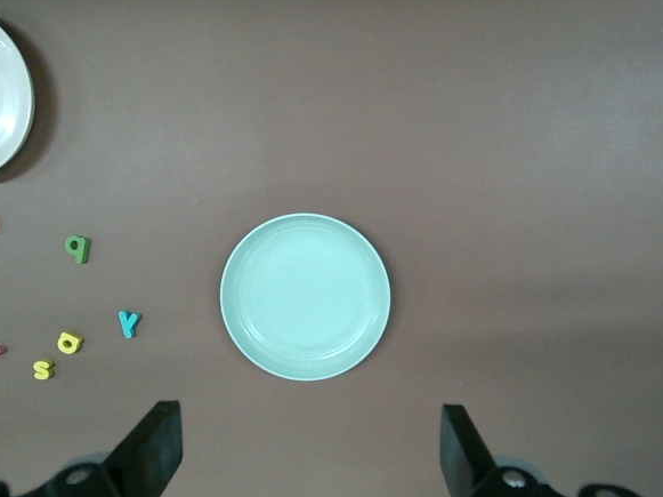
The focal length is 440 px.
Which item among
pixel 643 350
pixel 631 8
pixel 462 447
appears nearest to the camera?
pixel 462 447

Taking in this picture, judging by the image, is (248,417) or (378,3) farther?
(248,417)

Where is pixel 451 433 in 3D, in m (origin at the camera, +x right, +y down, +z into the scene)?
(0.036, 0.055, 0.129)

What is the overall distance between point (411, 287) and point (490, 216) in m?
0.125

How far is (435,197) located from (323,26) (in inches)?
9.17

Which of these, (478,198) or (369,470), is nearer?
(478,198)

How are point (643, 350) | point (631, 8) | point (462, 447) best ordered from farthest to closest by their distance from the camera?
point (643, 350), point (631, 8), point (462, 447)

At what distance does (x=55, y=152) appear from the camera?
1.775 feet

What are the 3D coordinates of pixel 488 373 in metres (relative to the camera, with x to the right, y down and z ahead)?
(0.194, 0.154, 0.536)

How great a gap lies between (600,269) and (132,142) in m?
0.579

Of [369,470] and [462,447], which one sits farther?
[369,470]

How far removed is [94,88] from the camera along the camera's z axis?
0.529 metres

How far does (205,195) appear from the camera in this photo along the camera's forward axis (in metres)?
0.535

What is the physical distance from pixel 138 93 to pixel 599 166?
0.546 m

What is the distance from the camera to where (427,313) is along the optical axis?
53.3cm

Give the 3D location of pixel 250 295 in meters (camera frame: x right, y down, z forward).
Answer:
(-0.097, 0.057, 0.536)

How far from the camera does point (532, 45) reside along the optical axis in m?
0.491

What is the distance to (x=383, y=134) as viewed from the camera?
1.683ft

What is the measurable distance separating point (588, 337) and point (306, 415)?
361 mm

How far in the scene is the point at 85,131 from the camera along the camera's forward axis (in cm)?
53.6

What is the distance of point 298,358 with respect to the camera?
0.541 m

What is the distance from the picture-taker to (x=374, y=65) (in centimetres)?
50.5

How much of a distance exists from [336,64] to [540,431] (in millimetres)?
511
